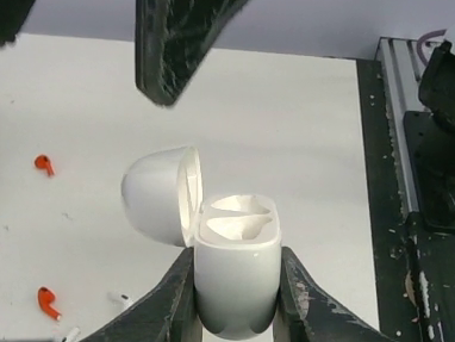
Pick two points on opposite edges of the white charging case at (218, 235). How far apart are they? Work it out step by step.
Actual size ≈ 4.8 cm
Endpoints: (159, 152), (273, 312)
Size in pixels = √((273 - 159)² + (312 - 152)²) = 196 px
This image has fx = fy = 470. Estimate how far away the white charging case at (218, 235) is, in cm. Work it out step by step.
Depth = focal length × actual size / size in pixels = 470 × 4.8 / 196 = 11.5 cm
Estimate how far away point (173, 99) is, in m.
0.119
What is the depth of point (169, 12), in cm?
10.4
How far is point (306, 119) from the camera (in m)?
0.599
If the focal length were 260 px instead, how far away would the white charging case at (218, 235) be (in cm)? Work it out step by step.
Depth = focal length × actual size / size in pixels = 260 × 4.8 / 196 = 6.4 cm
